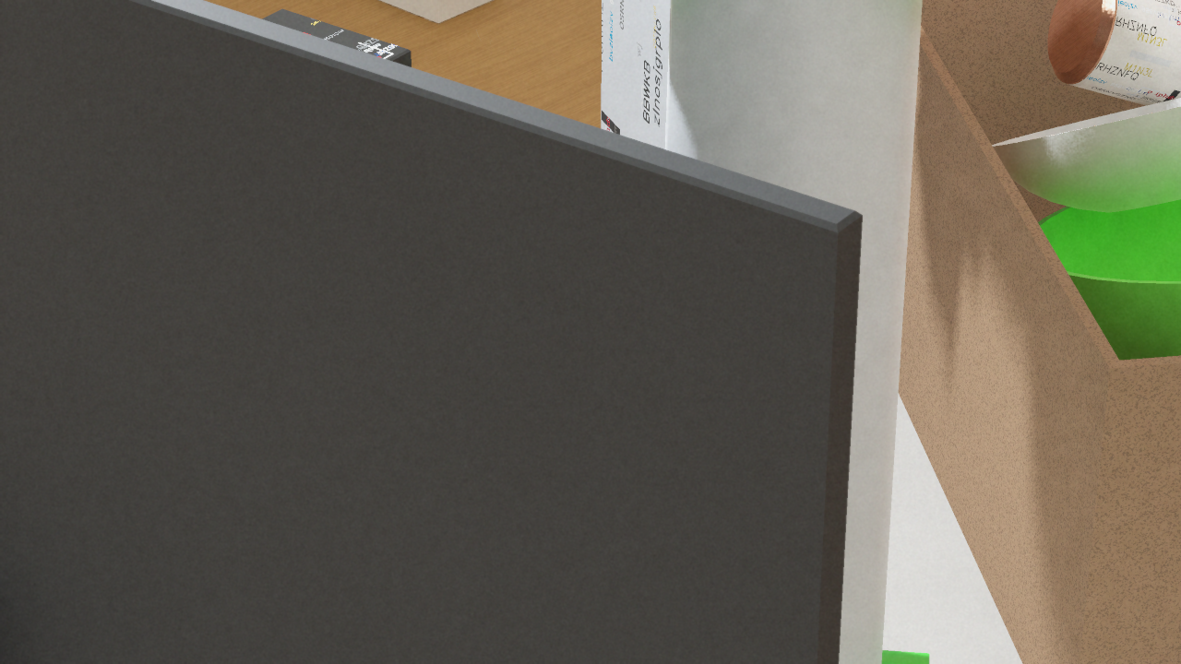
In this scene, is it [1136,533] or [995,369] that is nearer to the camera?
[1136,533]

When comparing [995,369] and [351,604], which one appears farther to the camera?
[995,369]

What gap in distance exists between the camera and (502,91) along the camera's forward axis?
10.664 ft

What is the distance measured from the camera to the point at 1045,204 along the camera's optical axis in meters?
1.423

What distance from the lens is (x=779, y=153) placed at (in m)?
0.712

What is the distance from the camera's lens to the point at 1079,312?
105.3 centimetres

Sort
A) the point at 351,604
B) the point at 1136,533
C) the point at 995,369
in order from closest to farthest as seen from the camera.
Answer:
the point at 351,604 → the point at 1136,533 → the point at 995,369

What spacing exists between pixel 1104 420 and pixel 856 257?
53.1 centimetres

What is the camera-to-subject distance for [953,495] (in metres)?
1.247

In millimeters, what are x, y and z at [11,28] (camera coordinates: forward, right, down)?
(618, -119, -63)

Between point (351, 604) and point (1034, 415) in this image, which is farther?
point (1034, 415)

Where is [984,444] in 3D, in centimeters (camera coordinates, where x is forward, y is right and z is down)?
(119.2, 15.6, 4.5)

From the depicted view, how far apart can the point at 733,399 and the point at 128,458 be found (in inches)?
6.76

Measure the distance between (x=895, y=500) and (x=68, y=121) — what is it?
0.690 meters

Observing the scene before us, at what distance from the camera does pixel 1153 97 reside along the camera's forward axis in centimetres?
131.0

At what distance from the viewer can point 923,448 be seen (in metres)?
1.293

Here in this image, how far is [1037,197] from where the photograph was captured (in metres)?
1.420

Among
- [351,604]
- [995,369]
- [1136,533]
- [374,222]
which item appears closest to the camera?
[374,222]

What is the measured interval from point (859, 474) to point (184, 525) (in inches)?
7.10

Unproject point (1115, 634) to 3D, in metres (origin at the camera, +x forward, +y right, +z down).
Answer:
(1.078, 0.189, 0.109)

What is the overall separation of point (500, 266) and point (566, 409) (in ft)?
0.099

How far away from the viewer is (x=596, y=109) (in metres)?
3.213
